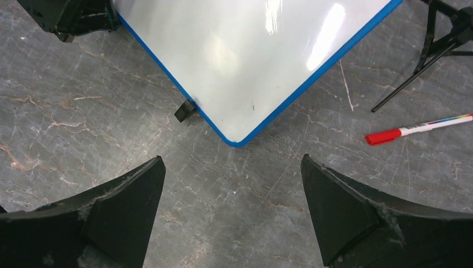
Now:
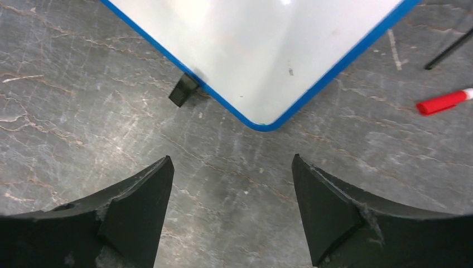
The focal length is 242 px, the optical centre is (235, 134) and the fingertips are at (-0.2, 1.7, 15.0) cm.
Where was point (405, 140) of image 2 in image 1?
[357, 162]
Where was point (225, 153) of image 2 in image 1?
[221, 161]
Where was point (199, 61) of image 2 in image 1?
[198, 93]
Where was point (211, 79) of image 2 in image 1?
[204, 105]
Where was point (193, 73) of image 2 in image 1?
[192, 100]
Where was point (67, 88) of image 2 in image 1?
[115, 106]
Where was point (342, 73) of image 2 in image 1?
[310, 110]
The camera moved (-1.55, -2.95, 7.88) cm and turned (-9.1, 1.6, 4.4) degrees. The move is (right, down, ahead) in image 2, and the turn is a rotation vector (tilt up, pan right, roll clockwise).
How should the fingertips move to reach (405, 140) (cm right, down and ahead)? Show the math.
Same point in image 1: (357, 162)
Lens distortion: small
Corrected for the turn = (357, 162) rotated by (9.1, -1.6, -4.4) degrees = (349, 114)
Shift in x = 349 − 405 = -56 px
Pixels from centre = 349 − 235 = 114 px
Depth = (focal length × move right − pixels from centre × move ahead) / shift = (242 × (-1.55) − 114 × 7.88) / (-56) = (-375.1 − 898.32) / (-56) = -1273.42 / (-56) = 22.7 cm
Right of the camera ≈ 16.2 cm
Down from the camera ≈ 0.5 cm
From the fingertips = (right, down, depth) − fingertips = (16.2, 0.5, 22.7) − (-0.2, 1.7, 15.0) = (16.4, -1.2, 7.7) cm
Between the fingers? no
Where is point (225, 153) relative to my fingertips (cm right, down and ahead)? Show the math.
Same point in image 1: (221, 161)
Lens distortion: small
Corrected for the turn = (221, 161) rotated by (9.1, -1.6, -4.4) degrees = (215, 124)
Shift in y = 124 − 153 = -29 px
Pixels from centre = 124 − 134 = -10 px
Depth = (focal length × move down − pixels from centre × move ahead) / shift = (242 × (-2.95) − (-10) × 7.88) / (-29) = (-713.9 − (-78.8)) / (-29) = -635.1 / (-29) = 21.9 cm
Right of the camera = (x − centre x) × depth / focal length = (225 − 235) × 21.9 / 242 = -0.9 cm
Down from the camera = (y − centre y) × depth / focal length = (153 − 134) × 21.9 / 242 = 1.7 cm
From the fingertips = (right, down, depth) − fingertips = (-0.9, 1.7, 21.9) − (-0.2, 1.7, 15.0) = (-0.7, 0.0, 6.9) cm
Between the fingers? no
